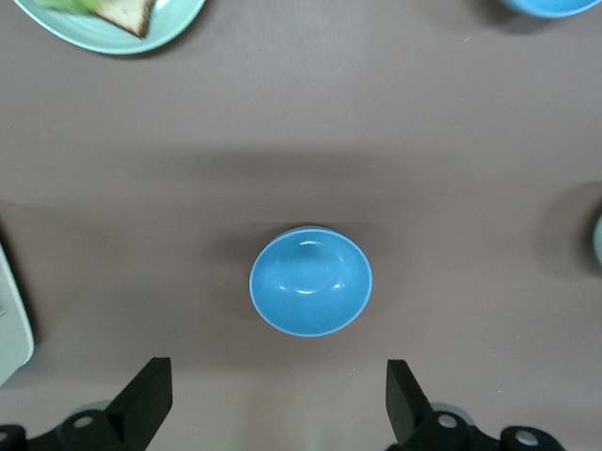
Would the spot at x=306, y=191 be farther from the viewpoint than the spot at x=584, y=411?
=> No
In the actual world, the spot at x=92, y=250 is how far from the spot at x=357, y=139 in metres?
=> 0.332
From the viewpoint of this shot, is the spot at x=178, y=63 under 0.9 metres away?
=> Yes
the depth at the spot at x=309, y=80 in metres?
=> 0.371
